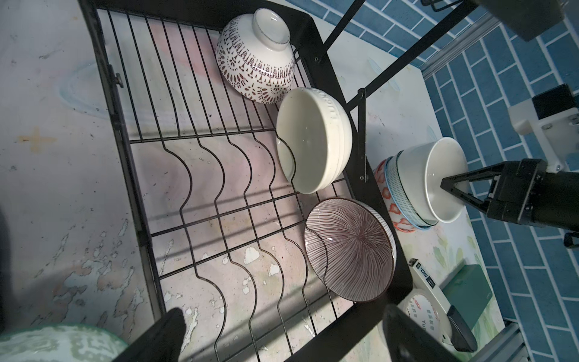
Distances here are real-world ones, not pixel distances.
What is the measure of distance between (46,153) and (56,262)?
95mm

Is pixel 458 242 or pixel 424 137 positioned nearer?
pixel 458 242

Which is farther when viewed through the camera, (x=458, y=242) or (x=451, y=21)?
(x=458, y=242)

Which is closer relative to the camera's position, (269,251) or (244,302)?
(244,302)

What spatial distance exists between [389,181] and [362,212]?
8.3 cm

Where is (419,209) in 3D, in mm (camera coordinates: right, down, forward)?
(182, 15, 266)

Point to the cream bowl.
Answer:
[313, 141]

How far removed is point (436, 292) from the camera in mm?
333

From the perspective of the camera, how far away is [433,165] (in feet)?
1.016

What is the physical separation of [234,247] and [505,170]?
13.04 inches

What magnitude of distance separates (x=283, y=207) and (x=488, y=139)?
2.173 ft

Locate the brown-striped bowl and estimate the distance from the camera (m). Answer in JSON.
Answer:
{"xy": [349, 247], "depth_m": 0.267}

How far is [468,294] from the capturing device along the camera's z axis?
15.97 inches

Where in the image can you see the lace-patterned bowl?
[256,59]

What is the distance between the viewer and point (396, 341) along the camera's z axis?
0.080 m

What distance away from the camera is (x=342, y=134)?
0.666ft

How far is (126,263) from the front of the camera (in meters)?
0.194

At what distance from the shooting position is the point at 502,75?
544 mm

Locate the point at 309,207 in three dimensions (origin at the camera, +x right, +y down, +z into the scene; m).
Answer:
(0.042, 0.015, 0.305)

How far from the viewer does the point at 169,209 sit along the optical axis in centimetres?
22.0
